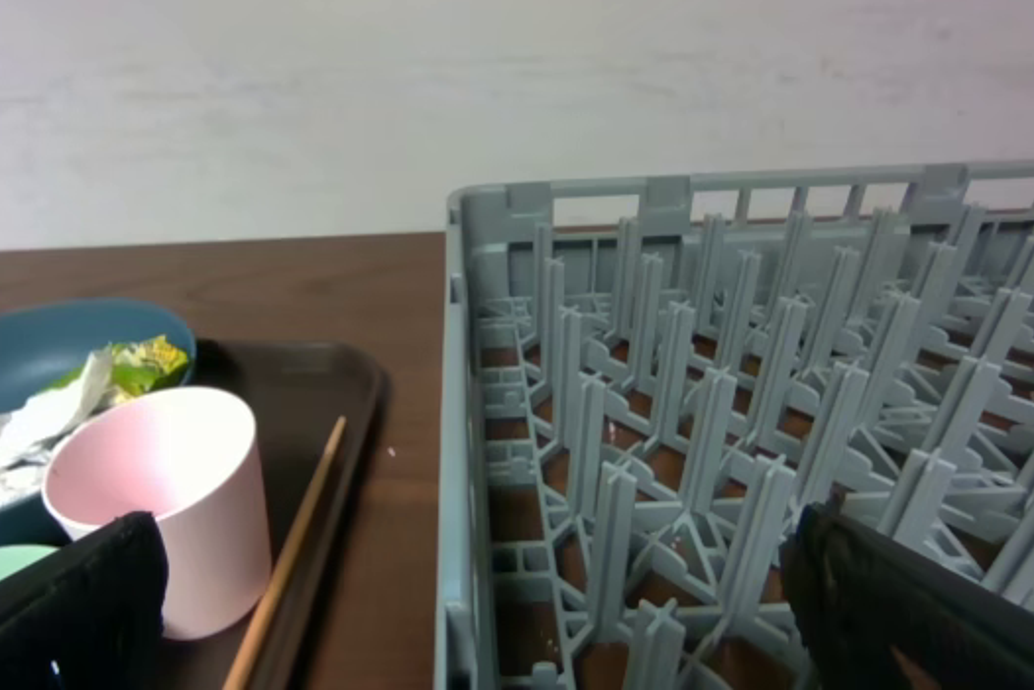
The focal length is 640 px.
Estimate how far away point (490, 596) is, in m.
0.246
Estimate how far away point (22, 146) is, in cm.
57.6
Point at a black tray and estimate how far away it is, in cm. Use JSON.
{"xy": [305, 384], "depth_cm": 41.5}
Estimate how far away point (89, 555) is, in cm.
8.0
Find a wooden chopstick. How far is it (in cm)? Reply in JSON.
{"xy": [266, 604], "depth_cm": 27.1}
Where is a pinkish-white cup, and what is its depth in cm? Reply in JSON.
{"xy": [162, 457], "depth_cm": 27.4}
